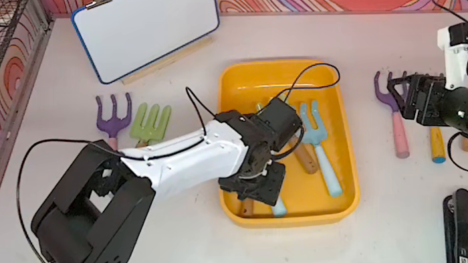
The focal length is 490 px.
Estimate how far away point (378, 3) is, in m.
1.246
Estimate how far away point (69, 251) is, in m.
0.478
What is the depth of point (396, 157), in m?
0.971
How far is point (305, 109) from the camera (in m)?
1.023
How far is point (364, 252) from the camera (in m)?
0.864
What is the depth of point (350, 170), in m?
0.892
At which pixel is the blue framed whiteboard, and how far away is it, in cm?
(114, 31), 92.8 cm
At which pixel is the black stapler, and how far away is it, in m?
(458, 205), 0.866 m
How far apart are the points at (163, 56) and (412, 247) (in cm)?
63.7
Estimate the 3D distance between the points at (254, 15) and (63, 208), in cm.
83.6
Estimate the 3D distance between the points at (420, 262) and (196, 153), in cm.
51.1
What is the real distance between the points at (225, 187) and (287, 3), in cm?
57.8
